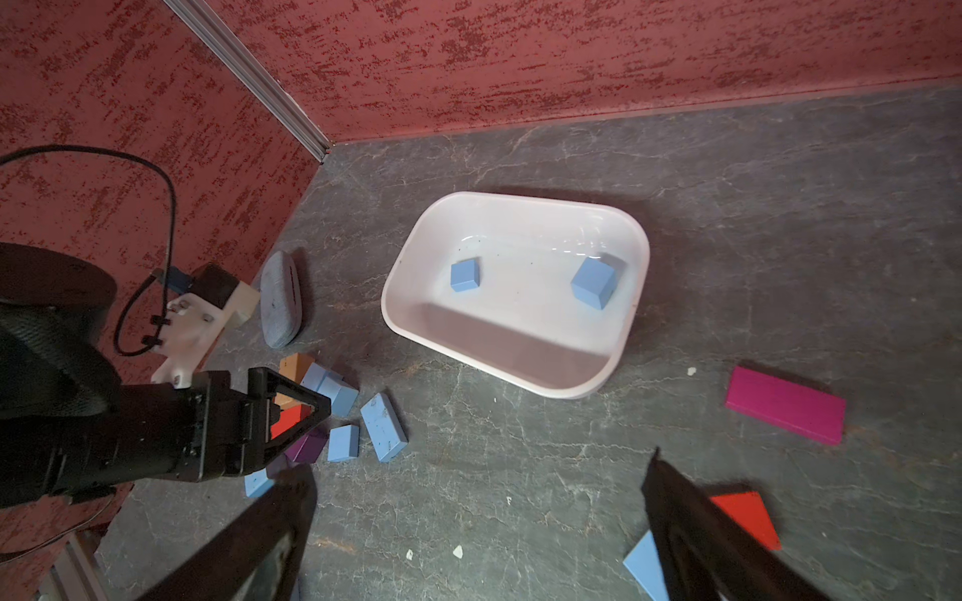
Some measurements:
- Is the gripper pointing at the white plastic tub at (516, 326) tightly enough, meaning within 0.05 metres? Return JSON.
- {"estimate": false}
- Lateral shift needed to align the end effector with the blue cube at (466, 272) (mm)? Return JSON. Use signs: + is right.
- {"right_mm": -13}
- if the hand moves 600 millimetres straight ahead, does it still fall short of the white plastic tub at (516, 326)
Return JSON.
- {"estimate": false}
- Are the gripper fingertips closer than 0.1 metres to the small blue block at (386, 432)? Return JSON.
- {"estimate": false}
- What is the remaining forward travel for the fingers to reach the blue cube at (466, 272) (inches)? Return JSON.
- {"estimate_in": 11.6}
